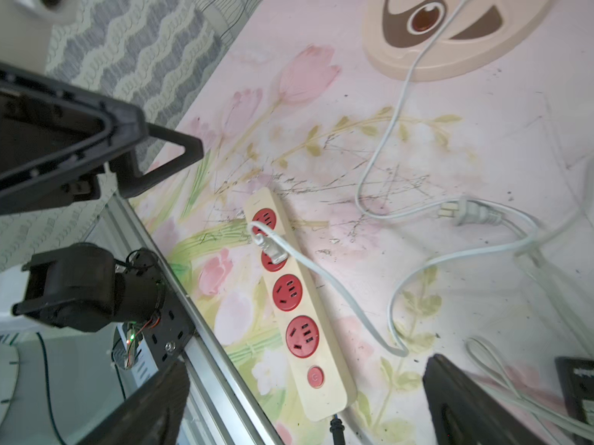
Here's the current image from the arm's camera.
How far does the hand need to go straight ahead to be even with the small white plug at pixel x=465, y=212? about 6.4 in
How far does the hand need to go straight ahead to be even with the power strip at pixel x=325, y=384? about 3.4 in
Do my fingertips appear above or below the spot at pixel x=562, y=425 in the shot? above
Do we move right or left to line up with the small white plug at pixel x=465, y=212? right
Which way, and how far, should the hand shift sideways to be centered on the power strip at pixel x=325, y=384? 0.8 in to the right
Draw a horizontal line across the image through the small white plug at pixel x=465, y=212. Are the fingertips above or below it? below
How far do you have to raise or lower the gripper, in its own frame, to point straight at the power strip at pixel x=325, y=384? 5.6 in down
